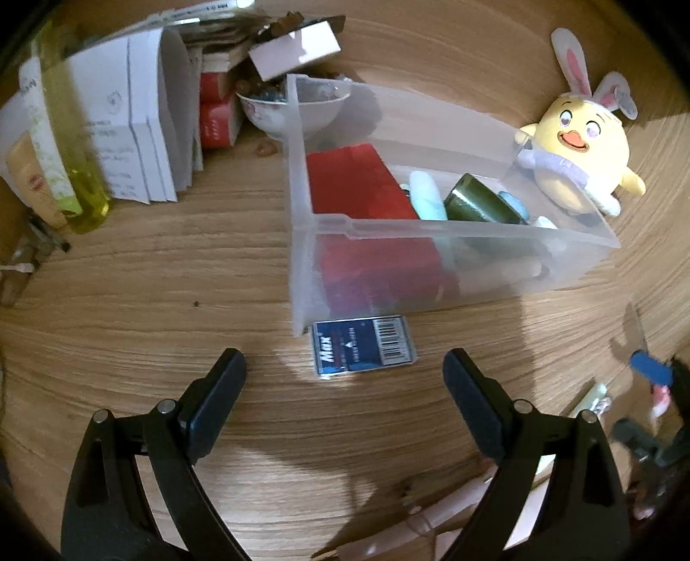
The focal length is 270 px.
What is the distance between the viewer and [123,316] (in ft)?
0.373

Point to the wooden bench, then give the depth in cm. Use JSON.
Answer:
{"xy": [151, 281], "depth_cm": 13.0}

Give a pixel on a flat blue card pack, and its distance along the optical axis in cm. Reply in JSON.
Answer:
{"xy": [363, 345], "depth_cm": 12.5}

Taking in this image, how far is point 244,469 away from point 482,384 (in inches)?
4.12

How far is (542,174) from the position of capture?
0.205m

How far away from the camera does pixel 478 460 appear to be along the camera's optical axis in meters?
0.103

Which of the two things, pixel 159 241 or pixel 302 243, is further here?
pixel 159 241

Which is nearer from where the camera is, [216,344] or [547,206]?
[216,344]

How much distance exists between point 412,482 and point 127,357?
0.522 ft

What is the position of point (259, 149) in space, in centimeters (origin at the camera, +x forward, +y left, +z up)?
(21.4, 7.8, 11.9)

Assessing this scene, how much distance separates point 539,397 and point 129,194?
13.16 inches

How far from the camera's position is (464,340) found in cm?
14.4

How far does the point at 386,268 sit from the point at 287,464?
9.4 centimetres

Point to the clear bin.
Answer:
(453,233)

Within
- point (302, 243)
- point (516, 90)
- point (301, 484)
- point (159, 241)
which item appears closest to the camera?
point (302, 243)

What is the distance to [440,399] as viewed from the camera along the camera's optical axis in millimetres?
122

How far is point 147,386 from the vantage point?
0.322ft

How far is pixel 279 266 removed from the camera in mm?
151

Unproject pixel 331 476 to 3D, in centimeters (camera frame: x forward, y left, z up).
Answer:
(9.4, 0.6, -8.8)

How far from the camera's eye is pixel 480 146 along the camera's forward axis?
8.68 inches
